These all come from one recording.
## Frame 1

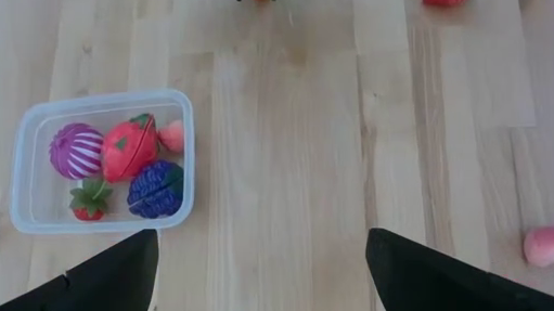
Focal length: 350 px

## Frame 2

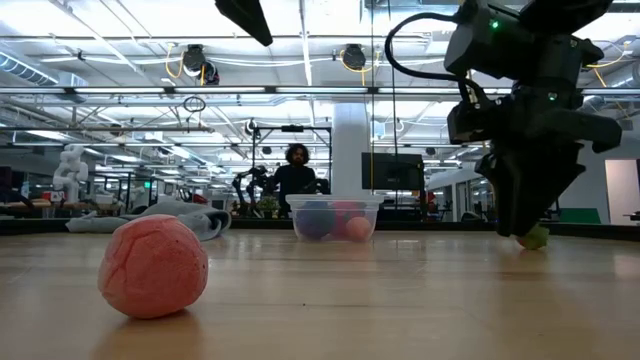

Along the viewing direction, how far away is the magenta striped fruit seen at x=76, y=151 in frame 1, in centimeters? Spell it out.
thirty-three centimetres
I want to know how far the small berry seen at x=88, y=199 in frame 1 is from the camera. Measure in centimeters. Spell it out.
thirty-two centimetres
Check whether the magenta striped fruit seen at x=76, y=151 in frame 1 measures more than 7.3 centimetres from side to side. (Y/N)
N
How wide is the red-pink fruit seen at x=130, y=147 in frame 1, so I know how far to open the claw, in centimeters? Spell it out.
five centimetres
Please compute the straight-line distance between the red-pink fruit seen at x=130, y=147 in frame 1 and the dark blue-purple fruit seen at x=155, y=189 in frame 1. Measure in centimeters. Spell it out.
five centimetres
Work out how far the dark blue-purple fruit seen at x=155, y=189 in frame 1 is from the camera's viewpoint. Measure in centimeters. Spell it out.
thirty centimetres
